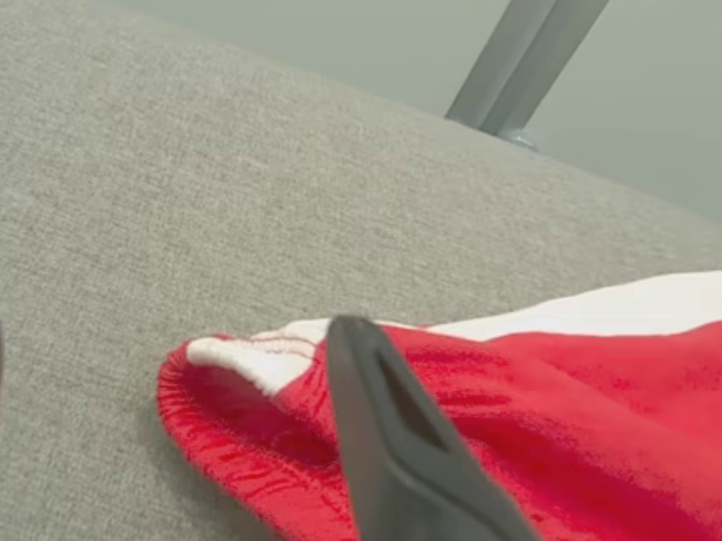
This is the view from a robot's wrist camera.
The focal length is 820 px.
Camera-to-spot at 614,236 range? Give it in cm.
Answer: 34.6 centimetres
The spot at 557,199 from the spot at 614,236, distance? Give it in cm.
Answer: 2.5 centimetres
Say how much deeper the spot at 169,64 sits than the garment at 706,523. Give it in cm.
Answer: 10.7 centimetres
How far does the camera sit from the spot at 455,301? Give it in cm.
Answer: 26.7 centimetres
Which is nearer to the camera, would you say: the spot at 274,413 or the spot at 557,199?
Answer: the spot at 274,413
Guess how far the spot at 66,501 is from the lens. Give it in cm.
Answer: 15.7 centimetres
